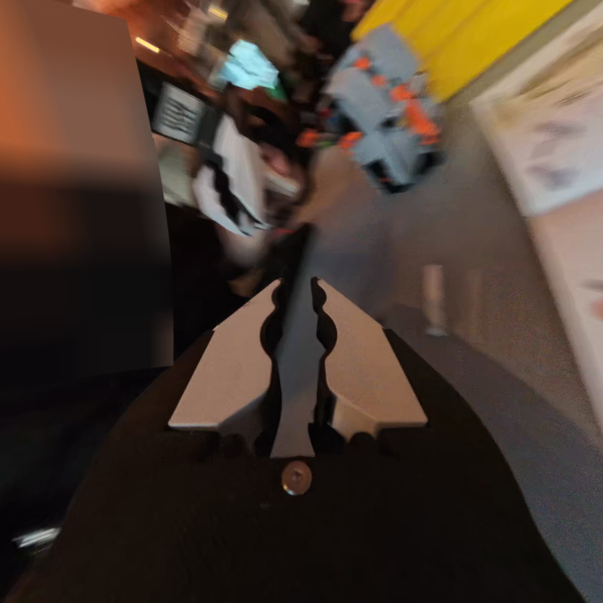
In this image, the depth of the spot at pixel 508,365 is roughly 122 mm.
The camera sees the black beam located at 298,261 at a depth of 345 mm.
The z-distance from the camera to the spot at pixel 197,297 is 363 mm.
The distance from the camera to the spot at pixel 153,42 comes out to 4260 mm.
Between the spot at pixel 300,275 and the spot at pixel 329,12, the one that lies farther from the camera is the spot at pixel 329,12.
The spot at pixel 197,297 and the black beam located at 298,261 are 154 mm apart.
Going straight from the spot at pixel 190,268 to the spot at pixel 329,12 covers 1829 mm.
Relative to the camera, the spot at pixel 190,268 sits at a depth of 375 mm.
